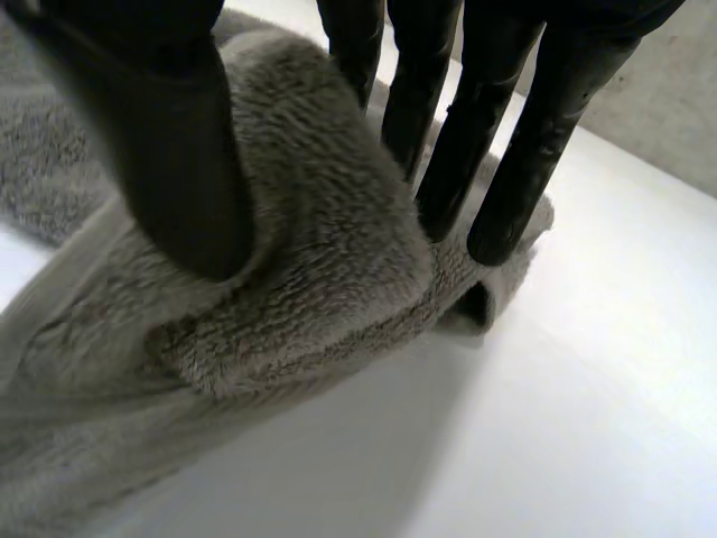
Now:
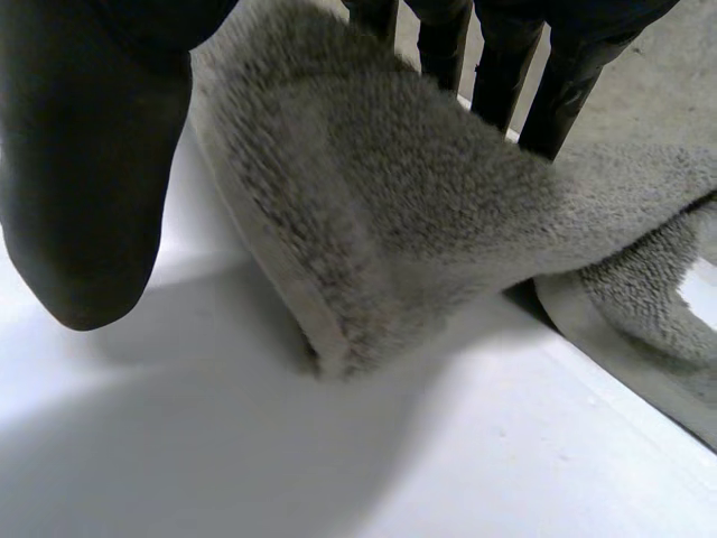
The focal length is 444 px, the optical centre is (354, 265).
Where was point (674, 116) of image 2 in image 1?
[656, 48]
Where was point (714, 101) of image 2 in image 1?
[694, 29]
